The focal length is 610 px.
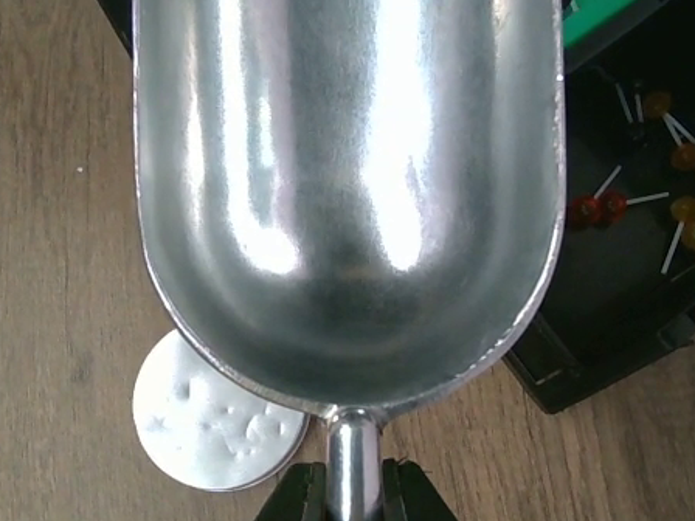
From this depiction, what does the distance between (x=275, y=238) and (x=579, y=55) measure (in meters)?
0.218

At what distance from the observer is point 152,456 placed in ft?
0.905

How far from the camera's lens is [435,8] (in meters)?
0.093

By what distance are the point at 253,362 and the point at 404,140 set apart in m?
0.041

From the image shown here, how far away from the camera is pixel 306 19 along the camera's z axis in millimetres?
93

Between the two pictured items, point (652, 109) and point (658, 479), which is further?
point (652, 109)

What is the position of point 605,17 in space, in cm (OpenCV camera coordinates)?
(11.3, -10.6, 26.6)

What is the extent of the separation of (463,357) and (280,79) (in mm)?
50

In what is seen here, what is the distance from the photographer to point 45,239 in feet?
1.041

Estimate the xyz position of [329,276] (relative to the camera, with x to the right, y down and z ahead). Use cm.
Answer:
(-0.3, 0.3, 9.2)

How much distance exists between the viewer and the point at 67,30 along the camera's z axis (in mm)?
353

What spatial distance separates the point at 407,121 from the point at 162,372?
0.228m

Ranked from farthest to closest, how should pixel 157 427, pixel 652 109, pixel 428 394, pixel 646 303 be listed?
pixel 652 109
pixel 646 303
pixel 157 427
pixel 428 394

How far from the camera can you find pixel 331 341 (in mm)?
90

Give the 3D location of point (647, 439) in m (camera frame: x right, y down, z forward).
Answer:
(0.147, 0.088, 0.292)

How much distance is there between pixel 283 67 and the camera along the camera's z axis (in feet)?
0.305

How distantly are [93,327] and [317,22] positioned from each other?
25.5 centimetres

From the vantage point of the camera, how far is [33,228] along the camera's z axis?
1.046 feet

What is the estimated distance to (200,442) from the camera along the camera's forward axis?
0.911 ft

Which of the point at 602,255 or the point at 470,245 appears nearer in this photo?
the point at 470,245

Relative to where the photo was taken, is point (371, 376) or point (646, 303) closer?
point (371, 376)

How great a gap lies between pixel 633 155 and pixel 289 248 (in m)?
0.296

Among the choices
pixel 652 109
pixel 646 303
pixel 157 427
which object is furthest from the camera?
pixel 652 109
